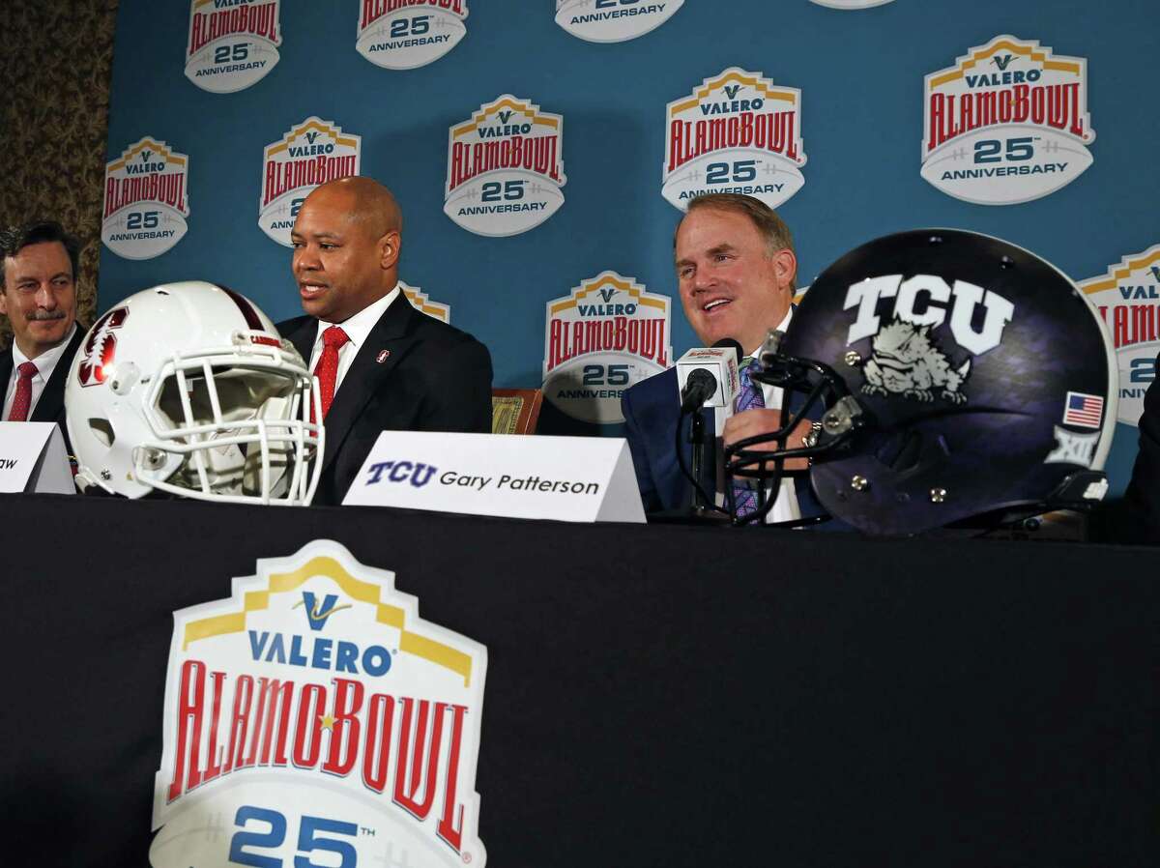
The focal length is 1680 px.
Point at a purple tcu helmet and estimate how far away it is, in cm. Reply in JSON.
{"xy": [949, 382], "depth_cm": 141.3}
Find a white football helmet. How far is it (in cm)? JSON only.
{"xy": [192, 400], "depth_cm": 181.7}
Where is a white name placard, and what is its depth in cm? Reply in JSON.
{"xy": [500, 477], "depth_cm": 140.0}
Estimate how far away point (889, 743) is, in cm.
120.9
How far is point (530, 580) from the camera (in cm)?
130.9
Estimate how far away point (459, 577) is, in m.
1.332
